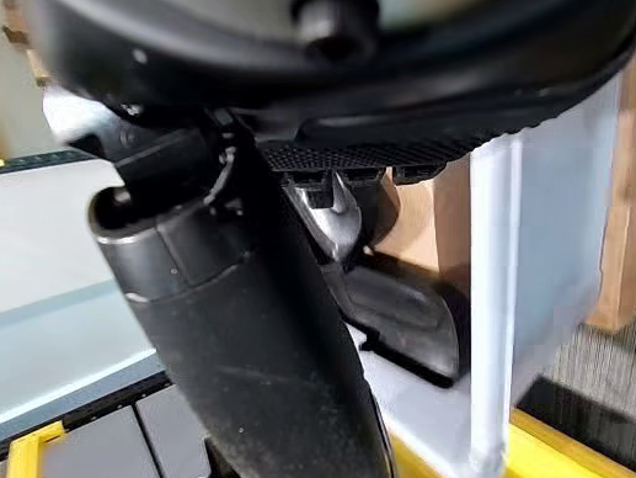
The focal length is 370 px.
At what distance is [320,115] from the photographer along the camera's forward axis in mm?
61

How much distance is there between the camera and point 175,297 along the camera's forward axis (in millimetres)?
63

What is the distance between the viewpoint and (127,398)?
2.841 ft

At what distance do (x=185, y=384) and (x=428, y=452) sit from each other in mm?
390

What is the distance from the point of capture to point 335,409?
74 mm

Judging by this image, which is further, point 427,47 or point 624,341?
point 624,341

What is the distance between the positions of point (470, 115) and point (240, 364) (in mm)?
59

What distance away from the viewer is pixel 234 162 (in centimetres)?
6.3

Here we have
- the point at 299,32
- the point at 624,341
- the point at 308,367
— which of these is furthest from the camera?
the point at 624,341

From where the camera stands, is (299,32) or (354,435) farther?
(354,435)

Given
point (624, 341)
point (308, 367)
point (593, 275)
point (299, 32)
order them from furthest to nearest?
1. point (624, 341)
2. point (593, 275)
3. point (308, 367)
4. point (299, 32)

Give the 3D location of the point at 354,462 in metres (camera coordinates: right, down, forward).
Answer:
(0.008, 0.050, 0.080)

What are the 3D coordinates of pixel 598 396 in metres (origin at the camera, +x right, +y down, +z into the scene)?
(0.520, 0.291, 0.673)

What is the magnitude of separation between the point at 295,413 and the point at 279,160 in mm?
54

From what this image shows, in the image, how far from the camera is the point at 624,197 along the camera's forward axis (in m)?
0.463

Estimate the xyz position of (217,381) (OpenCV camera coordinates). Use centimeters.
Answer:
(-1.9, 2.7, 6.9)

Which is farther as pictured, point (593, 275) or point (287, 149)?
point (593, 275)

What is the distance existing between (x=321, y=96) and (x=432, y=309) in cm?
38.4

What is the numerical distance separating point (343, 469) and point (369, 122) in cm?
7.3

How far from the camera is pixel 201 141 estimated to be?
61 millimetres

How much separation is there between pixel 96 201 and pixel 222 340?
0.033 meters

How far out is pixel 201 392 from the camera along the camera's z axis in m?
0.070

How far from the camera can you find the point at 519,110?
0.062 metres
